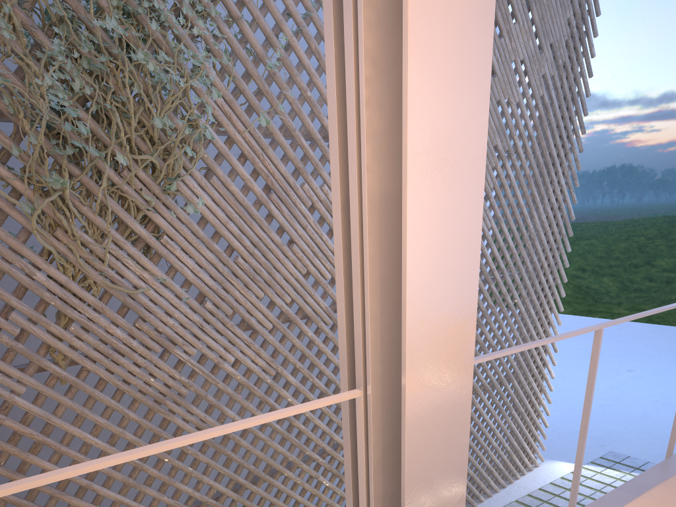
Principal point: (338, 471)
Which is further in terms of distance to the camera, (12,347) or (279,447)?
(279,447)

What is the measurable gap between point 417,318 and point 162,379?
1664 millimetres

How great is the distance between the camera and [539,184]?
3.68m

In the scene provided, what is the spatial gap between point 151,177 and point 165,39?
1.43ft

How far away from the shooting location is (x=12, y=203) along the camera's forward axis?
174 cm

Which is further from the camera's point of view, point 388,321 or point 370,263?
point 388,321

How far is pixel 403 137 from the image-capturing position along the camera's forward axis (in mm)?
662

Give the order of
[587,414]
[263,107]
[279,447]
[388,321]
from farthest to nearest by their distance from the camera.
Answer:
[263,107] > [279,447] > [587,414] > [388,321]

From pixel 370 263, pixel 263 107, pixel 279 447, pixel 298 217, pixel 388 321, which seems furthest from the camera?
pixel 263 107

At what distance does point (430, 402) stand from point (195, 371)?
174 centimetres

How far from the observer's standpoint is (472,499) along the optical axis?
4261 mm

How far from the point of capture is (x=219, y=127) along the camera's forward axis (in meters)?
2.13

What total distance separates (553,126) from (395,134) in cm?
366

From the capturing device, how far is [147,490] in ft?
7.50

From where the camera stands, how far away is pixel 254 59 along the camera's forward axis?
2.16 m

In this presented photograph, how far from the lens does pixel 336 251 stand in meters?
0.82

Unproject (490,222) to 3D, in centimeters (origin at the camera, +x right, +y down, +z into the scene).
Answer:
(96, -157, 343)

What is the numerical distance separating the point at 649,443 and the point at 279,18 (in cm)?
481

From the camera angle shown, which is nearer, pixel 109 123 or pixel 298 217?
pixel 109 123

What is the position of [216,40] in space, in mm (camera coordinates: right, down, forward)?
(-455, -1613, 2031)

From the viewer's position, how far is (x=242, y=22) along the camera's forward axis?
2.02 m

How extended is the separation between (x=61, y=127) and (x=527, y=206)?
3.07 m

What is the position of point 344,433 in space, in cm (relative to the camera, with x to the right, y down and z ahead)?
(1, -7, 95)
